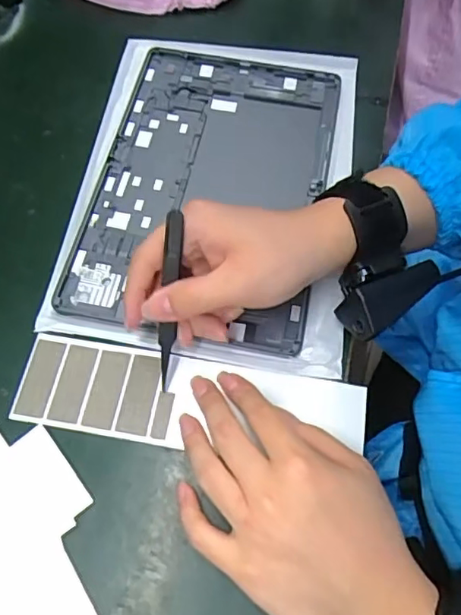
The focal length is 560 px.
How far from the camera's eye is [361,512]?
0.29 metres

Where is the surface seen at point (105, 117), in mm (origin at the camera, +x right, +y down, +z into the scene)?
(-104, -158, 456)

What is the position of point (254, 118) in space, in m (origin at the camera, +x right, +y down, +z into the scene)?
(0.020, -0.159, 0.459)

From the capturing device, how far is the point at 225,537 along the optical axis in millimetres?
303

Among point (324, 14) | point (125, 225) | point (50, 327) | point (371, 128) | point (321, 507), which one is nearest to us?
point (321, 507)

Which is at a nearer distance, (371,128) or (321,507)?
(321,507)

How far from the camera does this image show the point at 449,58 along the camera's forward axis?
0.67m

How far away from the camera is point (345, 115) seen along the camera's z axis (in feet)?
1.43

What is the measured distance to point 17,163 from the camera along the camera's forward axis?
0.44 metres

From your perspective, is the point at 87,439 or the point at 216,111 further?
the point at 216,111

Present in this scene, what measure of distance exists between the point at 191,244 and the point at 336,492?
0.15 m

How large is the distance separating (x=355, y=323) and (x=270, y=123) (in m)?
0.20

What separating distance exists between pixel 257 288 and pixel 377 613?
0.562ft

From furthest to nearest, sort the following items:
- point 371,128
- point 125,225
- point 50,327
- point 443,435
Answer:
point 371,128 > point 125,225 > point 50,327 > point 443,435

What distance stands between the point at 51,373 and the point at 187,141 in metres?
0.21

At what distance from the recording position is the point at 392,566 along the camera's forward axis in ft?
0.92

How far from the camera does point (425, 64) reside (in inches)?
27.31

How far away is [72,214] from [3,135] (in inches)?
4.01

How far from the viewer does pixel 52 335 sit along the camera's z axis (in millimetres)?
370

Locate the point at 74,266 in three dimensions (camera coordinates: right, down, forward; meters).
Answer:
(-0.109, -0.029, 0.388)

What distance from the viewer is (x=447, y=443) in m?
0.32

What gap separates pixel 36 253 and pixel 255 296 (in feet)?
0.60

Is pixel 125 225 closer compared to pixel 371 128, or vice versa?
pixel 125 225
